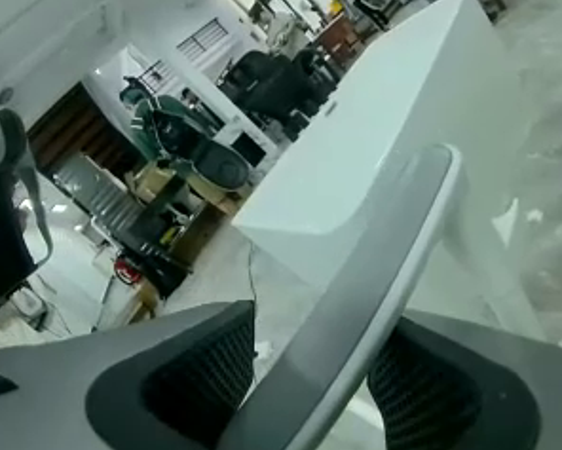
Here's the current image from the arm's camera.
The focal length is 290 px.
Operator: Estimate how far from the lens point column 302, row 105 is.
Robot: It's 175 centimeters away.
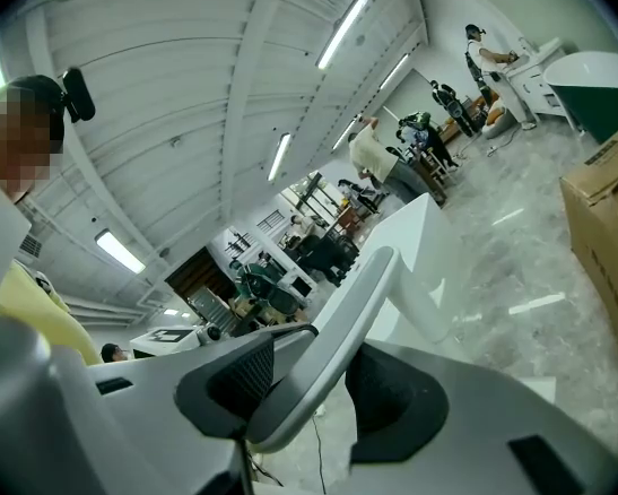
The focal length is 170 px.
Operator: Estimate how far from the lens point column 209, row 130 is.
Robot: It's 180 centimeters away.
